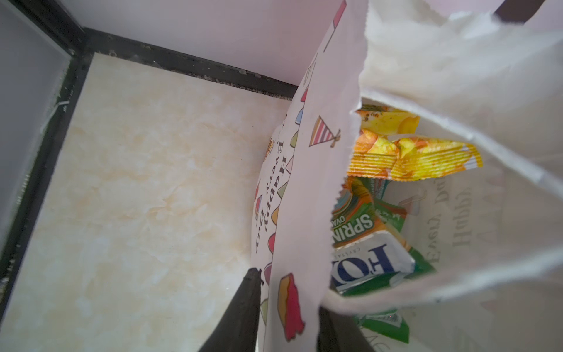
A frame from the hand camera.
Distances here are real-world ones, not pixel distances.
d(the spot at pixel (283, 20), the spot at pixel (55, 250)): 16.0 inches
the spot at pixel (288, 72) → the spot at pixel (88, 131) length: 12.5 inches
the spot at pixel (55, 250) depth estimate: 9.9 inches
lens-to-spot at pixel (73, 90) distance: 11.5 inches
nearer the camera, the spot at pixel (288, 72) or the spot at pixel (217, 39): The spot at pixel (217, 39)
